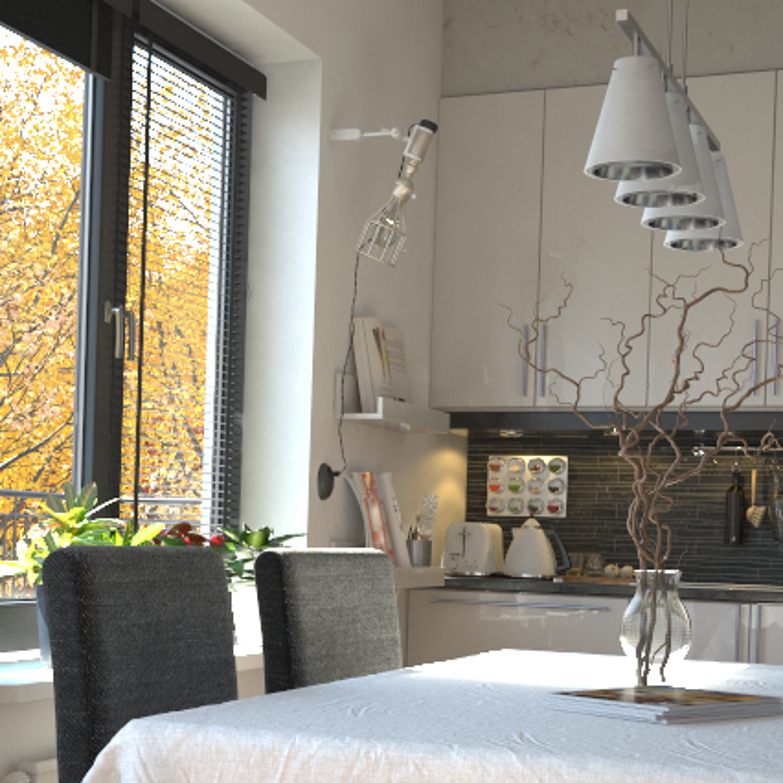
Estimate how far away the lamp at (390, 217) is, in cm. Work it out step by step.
Edge pixels: (387, 128), (388, 266)
Real size ≈ 37.6 cm
Size in pixels = sqrt((388 - 387)^2 + (266 - 128)^2) = 138 px
Focal length ≈ 1630 px
Depth = focal length * real size / size in pixels = 1630 * 37.6 / 138 = 444.1 cm
